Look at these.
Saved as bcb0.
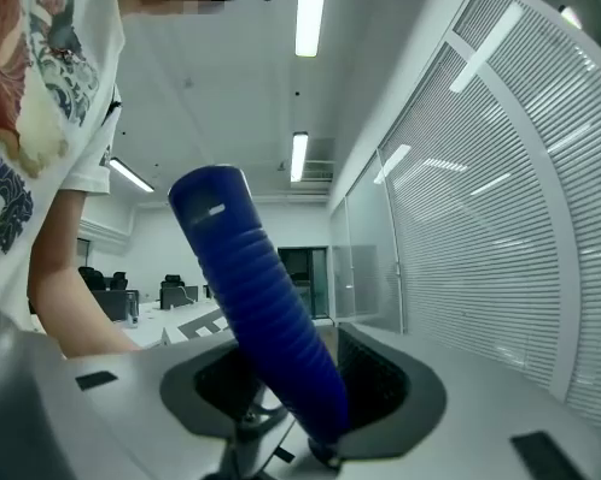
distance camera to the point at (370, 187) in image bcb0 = 2.3 meters
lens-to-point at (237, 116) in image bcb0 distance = 2.7 meters
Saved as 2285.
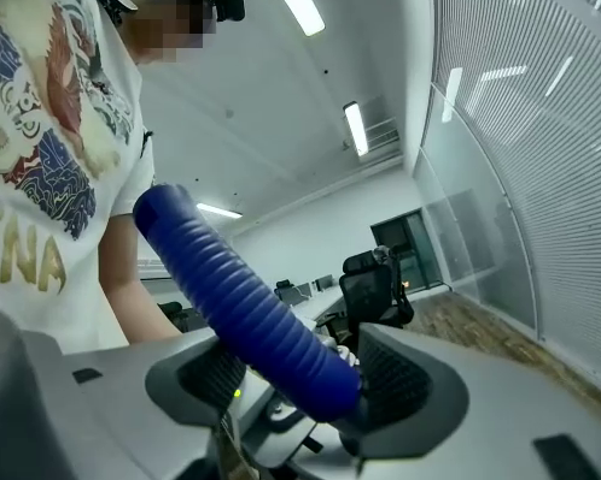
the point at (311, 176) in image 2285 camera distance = 4.6 meters
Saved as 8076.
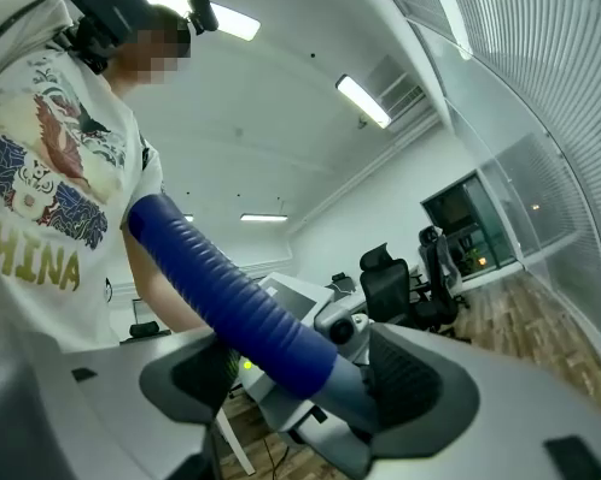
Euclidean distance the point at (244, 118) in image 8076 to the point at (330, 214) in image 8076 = 3.2 meters
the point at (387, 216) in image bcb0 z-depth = 1.9 meters
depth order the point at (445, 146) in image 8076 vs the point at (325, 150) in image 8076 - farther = The point at (325, 150) in image 8076
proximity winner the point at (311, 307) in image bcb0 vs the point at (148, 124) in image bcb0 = The point at (148, 124) in image bcb0
